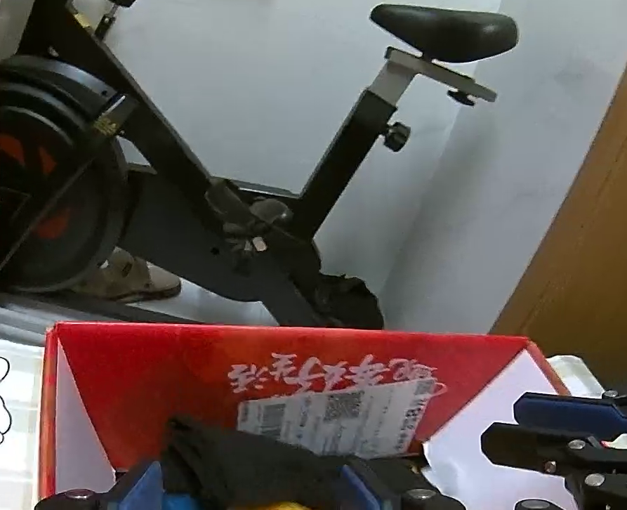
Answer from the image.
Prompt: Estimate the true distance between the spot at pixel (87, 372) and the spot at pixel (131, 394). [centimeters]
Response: Close to 2.8 cm.

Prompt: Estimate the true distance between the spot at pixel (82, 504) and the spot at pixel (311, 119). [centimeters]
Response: Close to 115.7 cm.

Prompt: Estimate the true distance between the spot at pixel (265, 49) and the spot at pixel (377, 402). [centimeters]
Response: Close to 96.5 cm.

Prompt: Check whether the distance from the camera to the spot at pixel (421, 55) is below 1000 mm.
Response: Yep

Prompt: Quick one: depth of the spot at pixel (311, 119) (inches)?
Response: I'd say 46.7 in.

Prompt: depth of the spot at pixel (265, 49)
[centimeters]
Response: 110.3 cm, roughly.

